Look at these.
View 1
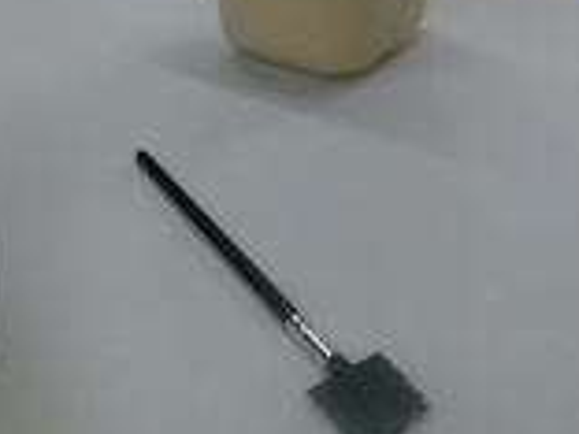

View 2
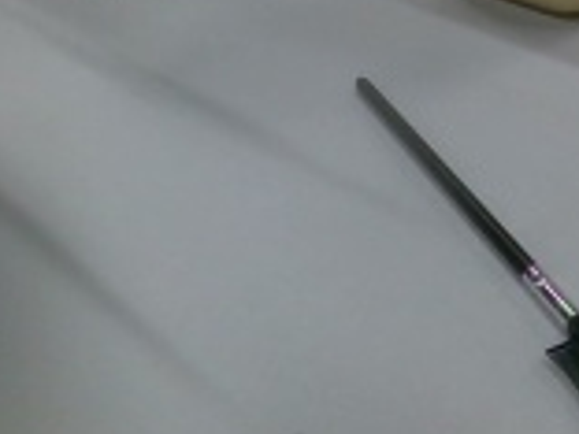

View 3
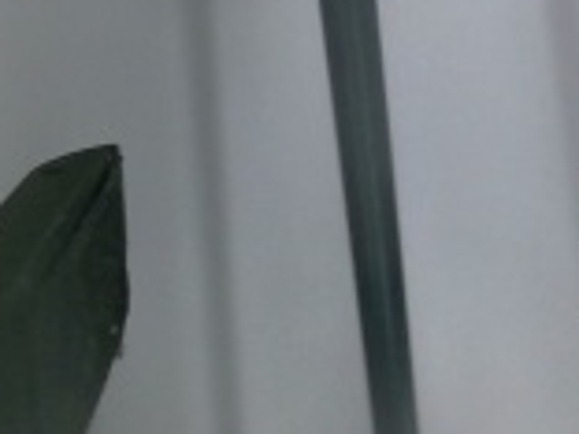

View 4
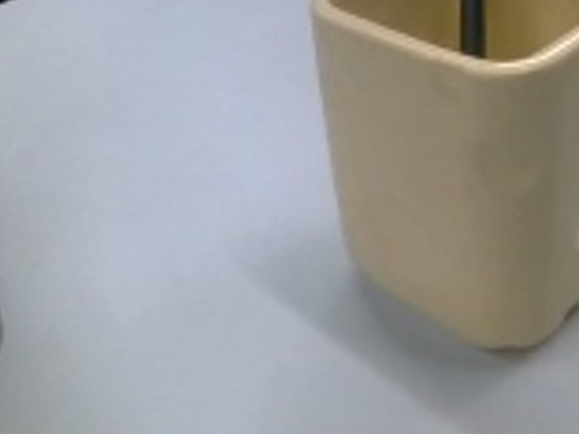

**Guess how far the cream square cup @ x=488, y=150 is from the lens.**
20.4 centimeters.

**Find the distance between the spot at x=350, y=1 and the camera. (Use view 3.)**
8.4 centimeters.

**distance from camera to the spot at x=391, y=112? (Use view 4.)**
22.2 centimeters.

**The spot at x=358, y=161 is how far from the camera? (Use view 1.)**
31.6 centimeters.

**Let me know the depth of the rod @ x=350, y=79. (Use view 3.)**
8.8 centimeters.

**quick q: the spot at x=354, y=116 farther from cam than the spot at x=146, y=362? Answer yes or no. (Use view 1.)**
Yes.

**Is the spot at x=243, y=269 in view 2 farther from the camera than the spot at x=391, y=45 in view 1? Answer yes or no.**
No.

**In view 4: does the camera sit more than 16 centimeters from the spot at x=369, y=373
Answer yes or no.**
Yes.

